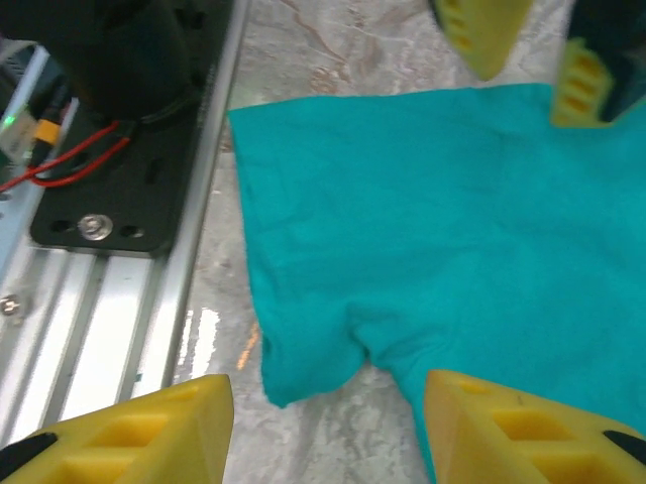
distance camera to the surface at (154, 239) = 7.4 inches
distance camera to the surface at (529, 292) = 7.1 inches
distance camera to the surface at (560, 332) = 6.8 inches
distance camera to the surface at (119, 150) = 8.2 inches
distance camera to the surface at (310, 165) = 8.2 inches
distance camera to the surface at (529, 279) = 7.2 inches
